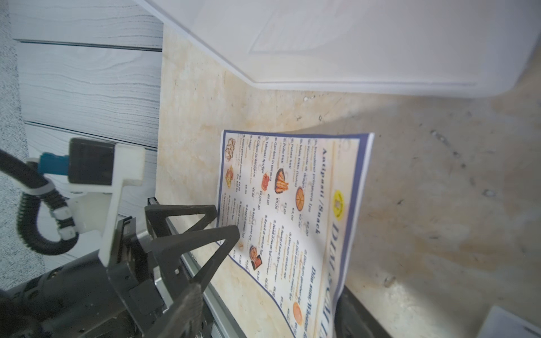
left-right and up-down from the tool axis to the page located at [292, 180] = 18 mm to the right, 21 mm up
the page located at [292, 180] approach depth from the jaw tips = 71 mm
